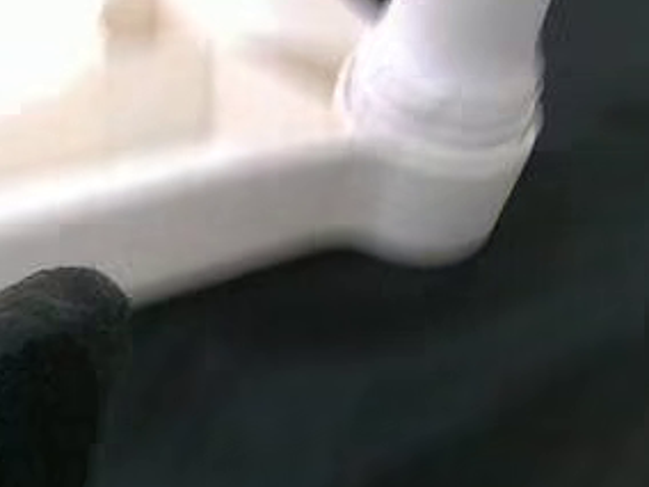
Depth reading at point column 522, row 12, in millimetres?
219mm
Work out how far point column 494, row 170 is from the camera's viewpoint. (in millimetres)
238mm
Estimate the real-world distance between point column 483, row 453 and point column 462, row 371. (in millimetres)
20mm
How much is the distance from point column 522, row 12 to point column 364, row 440, in millimetres?
108mm
